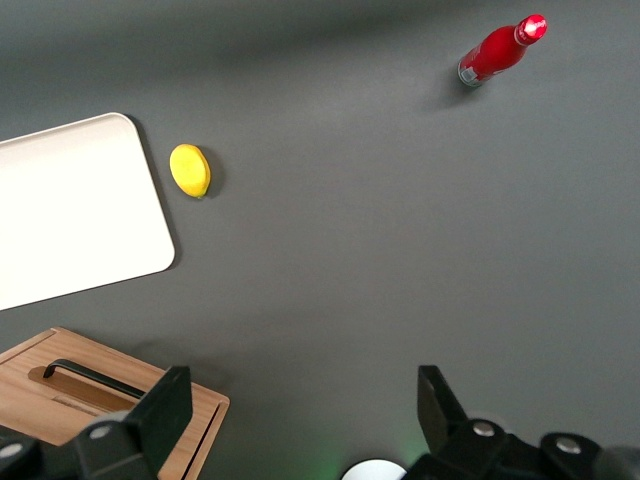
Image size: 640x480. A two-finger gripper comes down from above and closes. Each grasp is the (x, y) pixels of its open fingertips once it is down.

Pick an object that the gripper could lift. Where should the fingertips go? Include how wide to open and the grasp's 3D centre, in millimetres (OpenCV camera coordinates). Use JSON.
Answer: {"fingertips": [[174, 187], [213, 154]], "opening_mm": 85, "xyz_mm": [-210, -113, 620]}

